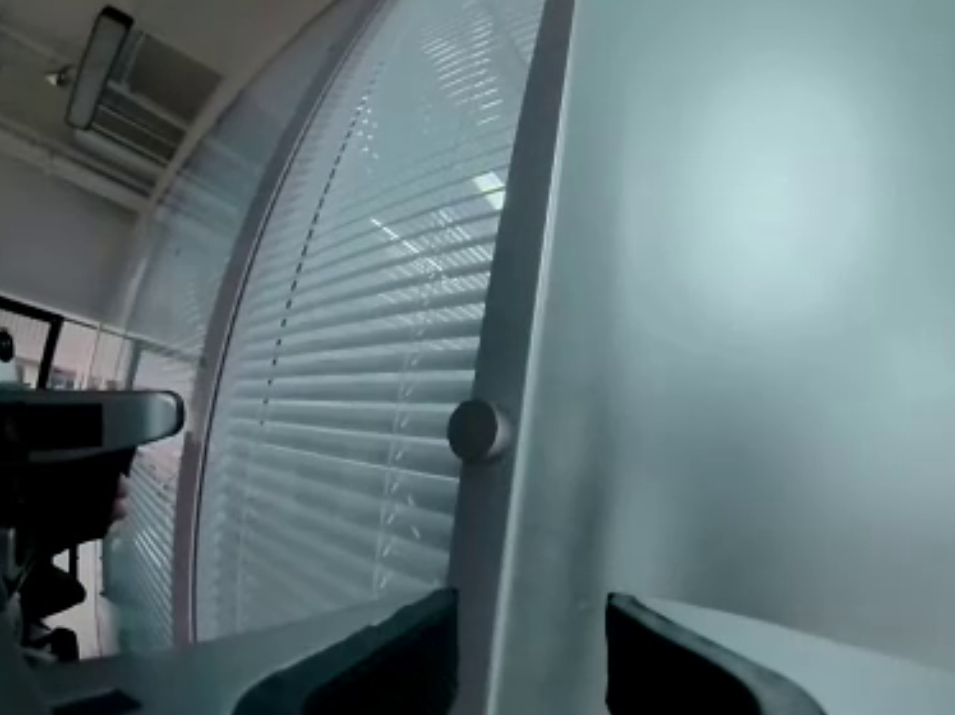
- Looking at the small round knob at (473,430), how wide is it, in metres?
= 0.033
